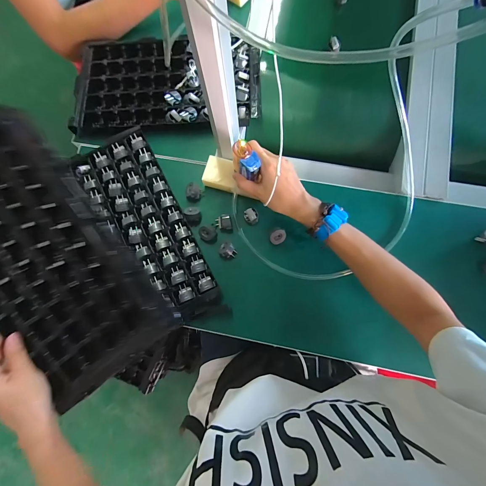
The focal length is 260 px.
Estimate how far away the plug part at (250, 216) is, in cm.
46.5
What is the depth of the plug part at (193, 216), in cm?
46.8
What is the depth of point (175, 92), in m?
0.49
